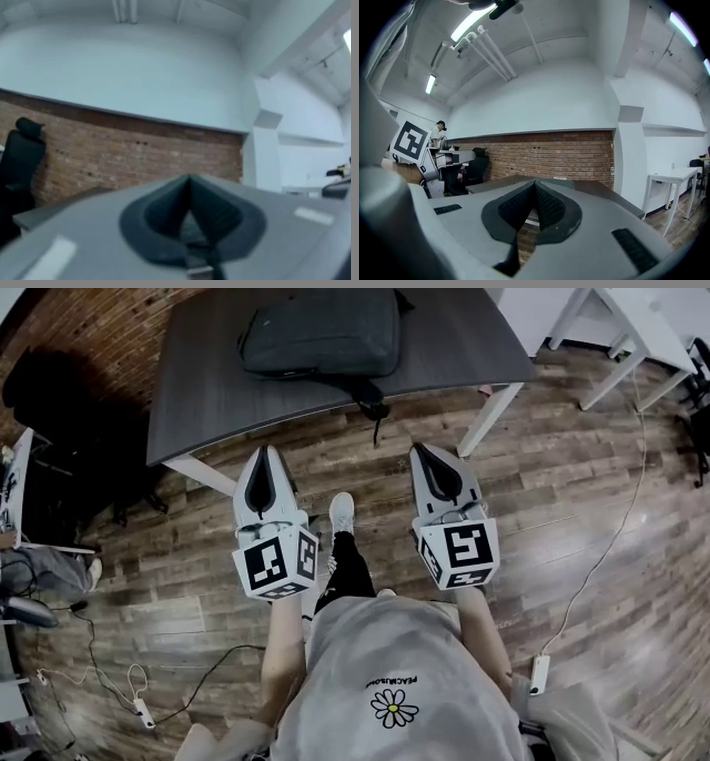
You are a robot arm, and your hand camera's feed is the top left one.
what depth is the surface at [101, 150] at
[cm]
Estimated at 102.1cm.
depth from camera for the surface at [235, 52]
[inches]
It's roughly 56.2in from the lens.
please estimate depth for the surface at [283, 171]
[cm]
Its depth is about 134.0cm.
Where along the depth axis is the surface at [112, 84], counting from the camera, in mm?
About 999mm from the camera.
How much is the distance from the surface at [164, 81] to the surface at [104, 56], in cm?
approx 74.6cm
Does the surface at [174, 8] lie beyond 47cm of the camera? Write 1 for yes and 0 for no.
1
